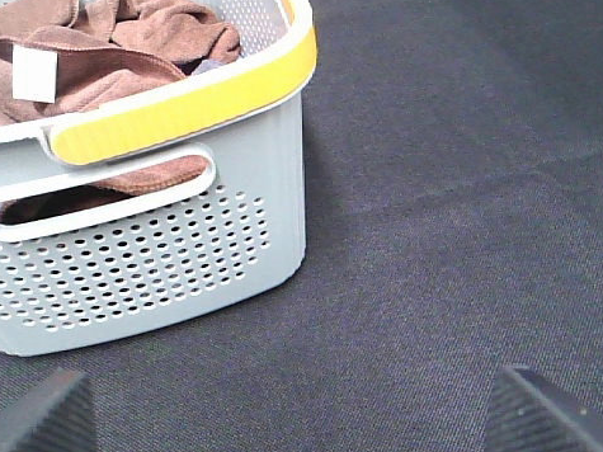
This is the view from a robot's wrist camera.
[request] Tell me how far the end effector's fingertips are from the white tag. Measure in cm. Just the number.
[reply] 36.8
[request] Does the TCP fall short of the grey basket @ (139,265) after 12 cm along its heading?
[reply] yes
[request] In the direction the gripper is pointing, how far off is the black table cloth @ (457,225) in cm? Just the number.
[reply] 34.7
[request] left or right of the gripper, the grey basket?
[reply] left
